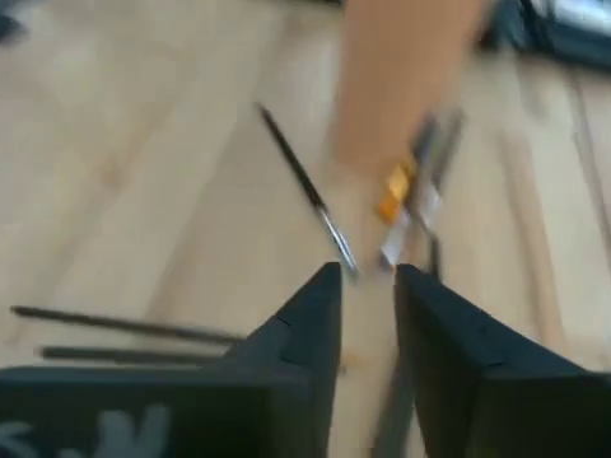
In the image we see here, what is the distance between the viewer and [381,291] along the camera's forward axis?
233 mm

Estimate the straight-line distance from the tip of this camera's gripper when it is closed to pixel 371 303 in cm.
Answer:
12.4

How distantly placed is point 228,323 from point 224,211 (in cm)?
7.1

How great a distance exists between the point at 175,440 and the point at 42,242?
0.230m

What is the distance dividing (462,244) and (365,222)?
6.4cm

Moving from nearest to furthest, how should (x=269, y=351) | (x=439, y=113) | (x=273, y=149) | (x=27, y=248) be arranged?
1. (x=269, y=351)
2. (x=27, y=248)
3. (x=273, y=149)
4. (x=439, y=113)

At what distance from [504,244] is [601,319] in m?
0.072

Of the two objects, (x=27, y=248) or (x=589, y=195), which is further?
(x=589, y=195)

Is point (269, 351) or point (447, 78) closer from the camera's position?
point (269, 351)

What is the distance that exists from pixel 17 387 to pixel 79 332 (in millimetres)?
190

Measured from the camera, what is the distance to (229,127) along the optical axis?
0.962ft

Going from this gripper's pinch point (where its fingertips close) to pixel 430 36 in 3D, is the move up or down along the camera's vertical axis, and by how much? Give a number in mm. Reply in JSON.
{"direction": "up", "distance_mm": 113}

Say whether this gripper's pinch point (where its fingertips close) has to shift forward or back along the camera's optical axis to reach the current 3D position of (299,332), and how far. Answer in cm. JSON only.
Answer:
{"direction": "back", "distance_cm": 4.1}

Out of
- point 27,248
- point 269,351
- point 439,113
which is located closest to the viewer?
point 269,351

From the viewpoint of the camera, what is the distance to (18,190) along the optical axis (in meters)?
0.246

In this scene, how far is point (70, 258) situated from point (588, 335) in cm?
29.6

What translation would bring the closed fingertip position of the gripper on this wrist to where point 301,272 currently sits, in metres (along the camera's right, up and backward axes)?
(-0.021, -0.006, -0.127)

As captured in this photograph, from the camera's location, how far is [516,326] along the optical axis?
0.230 metres

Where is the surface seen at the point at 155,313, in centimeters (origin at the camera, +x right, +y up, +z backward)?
(-7.5, -4.3, -21.3)

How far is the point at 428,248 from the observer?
25.4cm

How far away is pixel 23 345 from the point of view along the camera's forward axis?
198mm

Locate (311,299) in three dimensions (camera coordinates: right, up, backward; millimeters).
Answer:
(1, -14, -81)

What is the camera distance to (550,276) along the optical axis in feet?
0.828

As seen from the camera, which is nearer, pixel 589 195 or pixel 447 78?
pixel 447 78

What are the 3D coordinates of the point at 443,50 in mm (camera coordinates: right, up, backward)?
(71, 91, -205)

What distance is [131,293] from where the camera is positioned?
0.714ft

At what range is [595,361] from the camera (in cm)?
22.2
